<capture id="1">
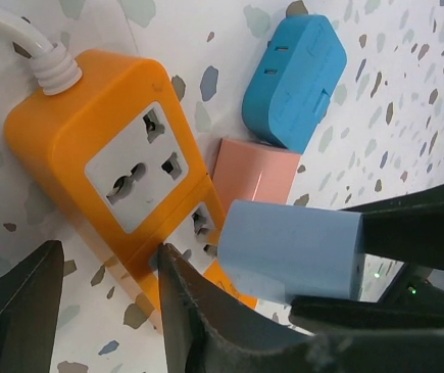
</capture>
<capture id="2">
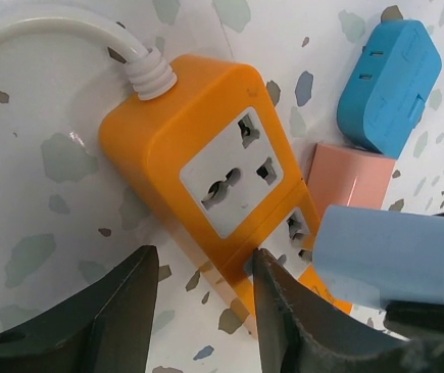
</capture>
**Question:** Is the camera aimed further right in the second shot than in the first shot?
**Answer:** no

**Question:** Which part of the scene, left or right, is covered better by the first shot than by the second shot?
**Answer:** right

